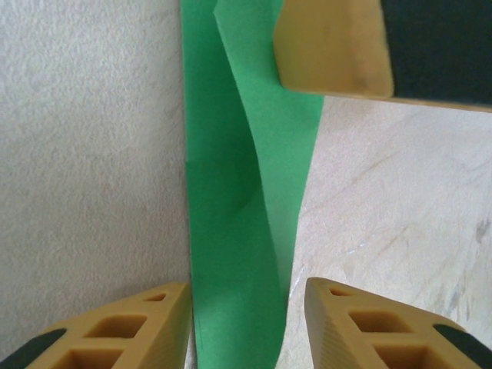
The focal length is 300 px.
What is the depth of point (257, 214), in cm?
10.1
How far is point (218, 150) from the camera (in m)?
0.094
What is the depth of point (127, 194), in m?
0.085
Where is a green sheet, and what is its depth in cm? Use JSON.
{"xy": [247, 284], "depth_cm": 10.2}
